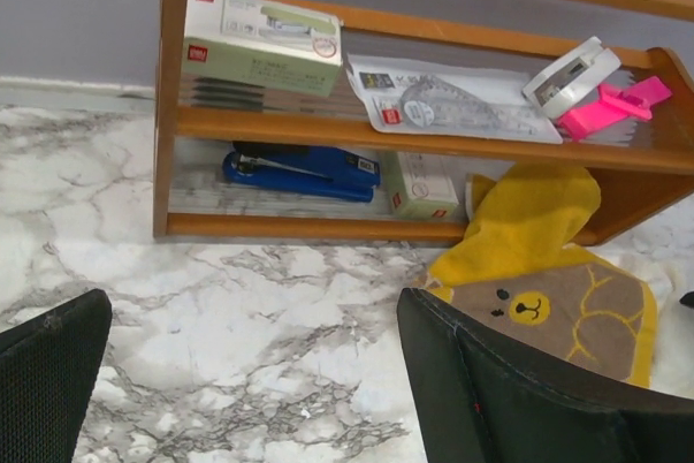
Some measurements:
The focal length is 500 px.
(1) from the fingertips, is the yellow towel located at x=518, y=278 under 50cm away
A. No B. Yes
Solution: B. Yes
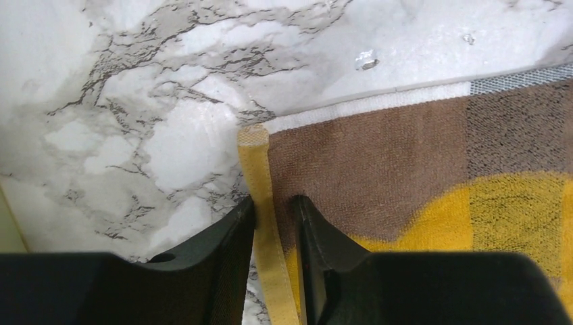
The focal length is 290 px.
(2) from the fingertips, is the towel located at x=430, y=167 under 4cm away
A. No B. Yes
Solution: A. No
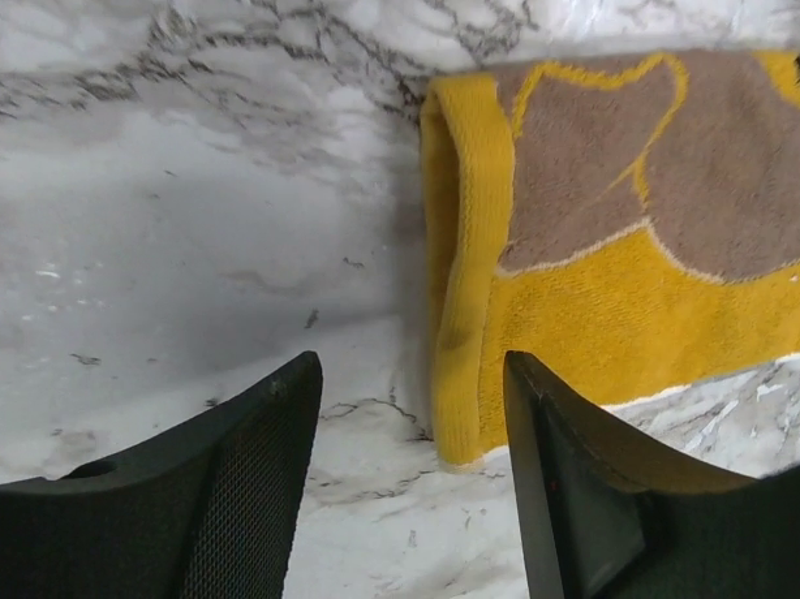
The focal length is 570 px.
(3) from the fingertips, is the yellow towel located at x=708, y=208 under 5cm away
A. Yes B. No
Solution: B. No
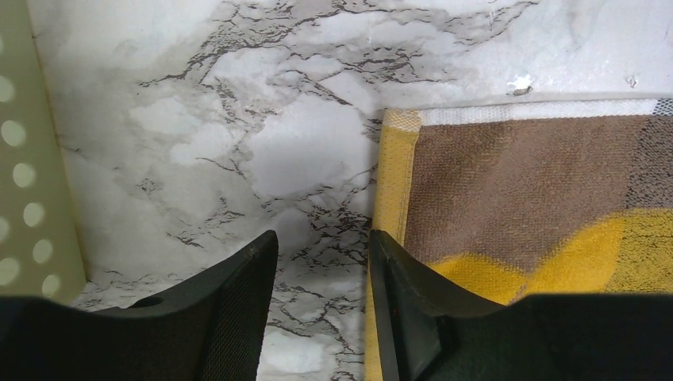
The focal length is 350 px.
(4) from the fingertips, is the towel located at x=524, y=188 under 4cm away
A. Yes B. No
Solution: B. No
